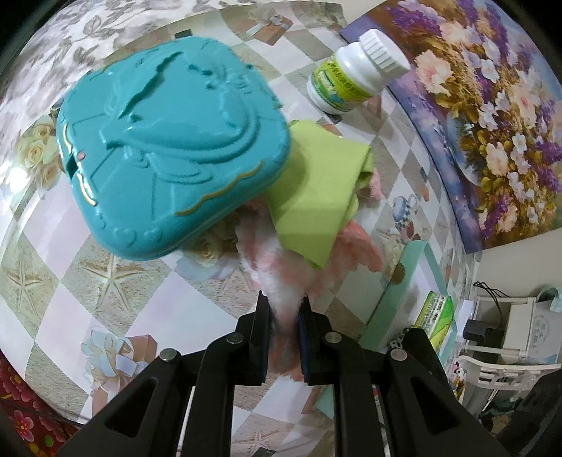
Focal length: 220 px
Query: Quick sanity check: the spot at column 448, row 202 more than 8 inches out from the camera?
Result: yes
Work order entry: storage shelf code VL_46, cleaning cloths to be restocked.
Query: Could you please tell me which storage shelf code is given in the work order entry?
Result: The storage shelf code is VL_46.
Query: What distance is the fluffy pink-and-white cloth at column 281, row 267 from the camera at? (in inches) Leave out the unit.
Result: 4.0
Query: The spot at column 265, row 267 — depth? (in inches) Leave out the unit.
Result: 4.0
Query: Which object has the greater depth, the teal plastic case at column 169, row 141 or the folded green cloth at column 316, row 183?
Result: folded green cloth
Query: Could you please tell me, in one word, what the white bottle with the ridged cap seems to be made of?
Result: Plastic
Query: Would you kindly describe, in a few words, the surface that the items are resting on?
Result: A checked, seashell-and-starfish patterned tabletop
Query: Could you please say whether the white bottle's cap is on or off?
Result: The cap is on the bottle.
